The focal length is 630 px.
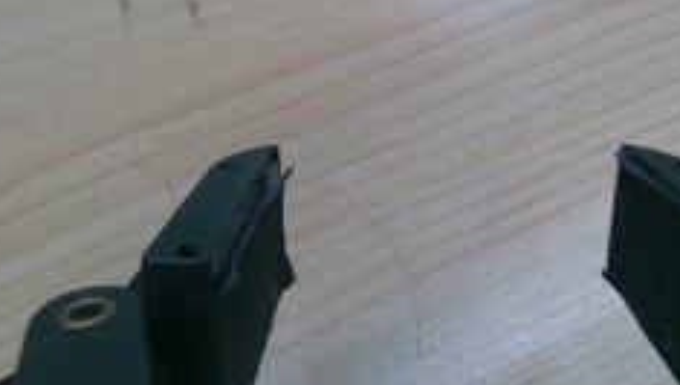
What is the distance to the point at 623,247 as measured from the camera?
95 millimetres

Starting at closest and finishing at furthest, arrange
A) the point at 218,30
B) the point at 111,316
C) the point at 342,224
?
the point at 111,316, the point at 342,224, the point at 218,30

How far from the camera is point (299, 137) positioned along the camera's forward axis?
173 millimetres

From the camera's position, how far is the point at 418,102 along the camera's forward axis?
0.577ft

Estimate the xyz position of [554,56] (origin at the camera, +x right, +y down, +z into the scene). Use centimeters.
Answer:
(6.3, -4.0, 18.0)

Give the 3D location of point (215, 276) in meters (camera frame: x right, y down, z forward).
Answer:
(-0.014, 0.010, 0.074)

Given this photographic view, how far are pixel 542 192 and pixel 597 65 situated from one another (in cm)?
4.8

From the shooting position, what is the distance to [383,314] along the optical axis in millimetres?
145

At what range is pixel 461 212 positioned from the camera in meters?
0.16

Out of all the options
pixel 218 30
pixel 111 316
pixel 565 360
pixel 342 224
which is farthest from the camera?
pixel 218 30

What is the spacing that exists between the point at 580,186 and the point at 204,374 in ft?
0.38

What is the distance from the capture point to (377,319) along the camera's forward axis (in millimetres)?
144

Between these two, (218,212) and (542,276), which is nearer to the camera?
(218,212)

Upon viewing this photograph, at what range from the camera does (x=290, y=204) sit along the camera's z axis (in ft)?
0.53

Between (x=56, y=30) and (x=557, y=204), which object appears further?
(x=56, y=30)

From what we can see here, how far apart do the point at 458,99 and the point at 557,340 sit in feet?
0.23

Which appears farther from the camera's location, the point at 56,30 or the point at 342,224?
the point at 56,30

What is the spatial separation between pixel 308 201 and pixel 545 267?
6.1cm

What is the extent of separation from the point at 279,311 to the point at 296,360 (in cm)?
1.2

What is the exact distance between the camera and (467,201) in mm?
158

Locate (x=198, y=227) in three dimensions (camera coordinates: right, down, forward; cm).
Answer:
(-1.7, 0.4, 7.9)

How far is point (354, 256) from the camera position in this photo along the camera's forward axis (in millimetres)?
153

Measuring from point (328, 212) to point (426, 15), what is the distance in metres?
0.07
